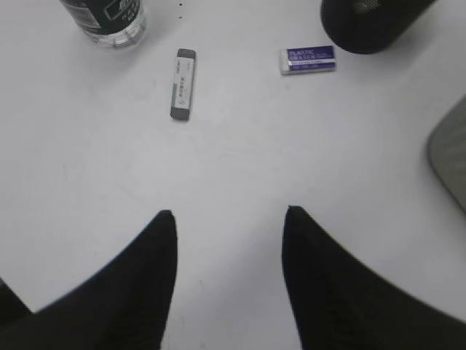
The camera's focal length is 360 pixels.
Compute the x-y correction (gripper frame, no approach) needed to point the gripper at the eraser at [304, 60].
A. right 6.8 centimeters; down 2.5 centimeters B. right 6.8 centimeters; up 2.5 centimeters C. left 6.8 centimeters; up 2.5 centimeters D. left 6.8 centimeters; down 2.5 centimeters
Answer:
B
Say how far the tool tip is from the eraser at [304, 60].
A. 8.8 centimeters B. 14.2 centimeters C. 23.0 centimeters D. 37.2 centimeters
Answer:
C
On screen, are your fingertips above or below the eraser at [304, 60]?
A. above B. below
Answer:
B
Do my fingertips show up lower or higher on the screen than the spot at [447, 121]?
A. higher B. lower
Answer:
B
